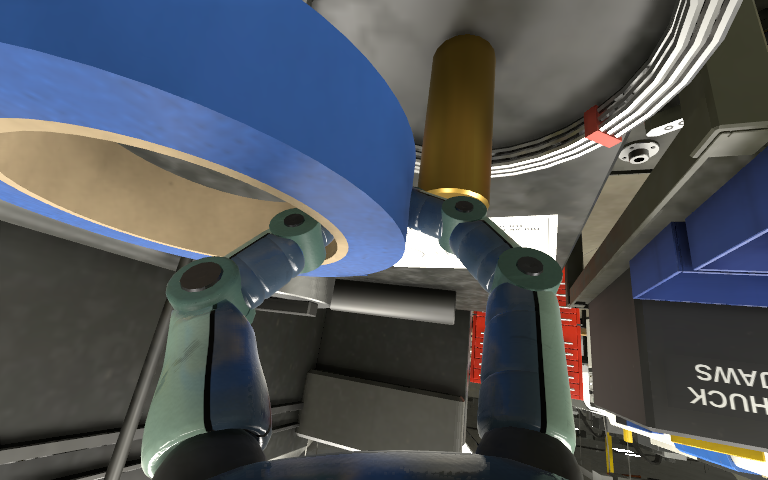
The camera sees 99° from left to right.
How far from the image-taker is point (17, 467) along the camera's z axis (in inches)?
18.43

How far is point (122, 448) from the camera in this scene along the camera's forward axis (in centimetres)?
49.5

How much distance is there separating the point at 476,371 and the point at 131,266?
186.2 cm

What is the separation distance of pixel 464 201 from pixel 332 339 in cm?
117.7

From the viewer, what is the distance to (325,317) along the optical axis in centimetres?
122.1

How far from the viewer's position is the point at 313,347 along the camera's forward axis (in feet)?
3.790

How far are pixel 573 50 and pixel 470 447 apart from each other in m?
14.980

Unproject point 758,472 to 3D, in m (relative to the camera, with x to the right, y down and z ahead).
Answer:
(2.707, 1.680, 2.396)

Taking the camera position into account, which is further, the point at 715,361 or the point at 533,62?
the point at 715,361

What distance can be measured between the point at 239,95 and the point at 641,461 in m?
21.361

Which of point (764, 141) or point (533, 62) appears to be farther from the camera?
point (764, 141)

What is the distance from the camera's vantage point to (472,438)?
1427.5 centimetres

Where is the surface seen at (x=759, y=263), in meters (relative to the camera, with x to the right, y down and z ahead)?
(0.380, 0.024, 0.336)

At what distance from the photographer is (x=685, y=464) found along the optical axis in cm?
1568.1

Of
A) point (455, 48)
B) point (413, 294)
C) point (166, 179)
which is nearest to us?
point (166, 179)

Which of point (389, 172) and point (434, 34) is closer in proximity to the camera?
point (389, 172)

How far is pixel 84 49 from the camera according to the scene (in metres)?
0.037

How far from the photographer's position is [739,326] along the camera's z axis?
17.99 inches

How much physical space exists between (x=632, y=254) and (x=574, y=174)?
32.2 centimetres

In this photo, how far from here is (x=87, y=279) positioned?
0.542m

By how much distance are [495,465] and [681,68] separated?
199 millimetres

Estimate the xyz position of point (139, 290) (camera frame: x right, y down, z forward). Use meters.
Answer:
(-0.455, 0.094, 0.617)

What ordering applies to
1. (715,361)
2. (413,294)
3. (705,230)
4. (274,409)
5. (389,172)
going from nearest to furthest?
(389,172), (705,230), (715,361), (413,294), (274,409)
